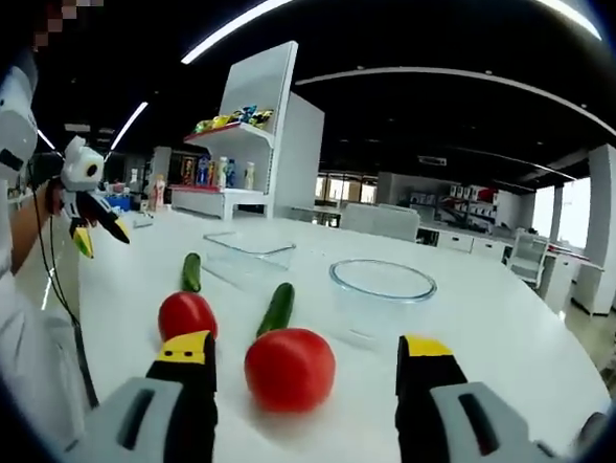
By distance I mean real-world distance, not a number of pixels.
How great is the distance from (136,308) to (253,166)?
1.22 metres

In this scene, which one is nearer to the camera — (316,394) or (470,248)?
(316,394)

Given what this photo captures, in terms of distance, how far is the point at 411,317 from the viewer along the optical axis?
309mm

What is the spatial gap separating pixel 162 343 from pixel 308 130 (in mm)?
3620

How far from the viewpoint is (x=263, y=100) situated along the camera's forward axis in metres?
1.32

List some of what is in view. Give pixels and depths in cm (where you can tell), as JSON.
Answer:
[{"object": "tomato", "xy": [290, 369], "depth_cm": 12.9}, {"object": "bowl", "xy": [383, 283], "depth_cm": 36.6}, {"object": "container", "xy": [248, 257], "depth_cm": 39.0}, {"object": "table", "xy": [505, 325]}]

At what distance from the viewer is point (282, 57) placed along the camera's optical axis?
1.21m

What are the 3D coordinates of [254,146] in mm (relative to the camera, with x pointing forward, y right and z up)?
(1346, -351, 559)

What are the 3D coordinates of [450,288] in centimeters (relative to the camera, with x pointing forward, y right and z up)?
(43.2, 33.6, -13.6)

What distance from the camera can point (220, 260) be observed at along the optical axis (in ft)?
1.45

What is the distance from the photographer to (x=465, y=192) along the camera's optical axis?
5.18 m

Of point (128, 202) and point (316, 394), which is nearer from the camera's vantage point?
point (316, 394)

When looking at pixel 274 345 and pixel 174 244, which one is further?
pixel 174 244

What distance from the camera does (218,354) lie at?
19.4 centimetres

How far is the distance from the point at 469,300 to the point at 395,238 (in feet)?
2.60

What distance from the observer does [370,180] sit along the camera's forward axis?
5.48 m

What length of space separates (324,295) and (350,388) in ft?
0.70

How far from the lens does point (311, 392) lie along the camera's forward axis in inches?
4.86
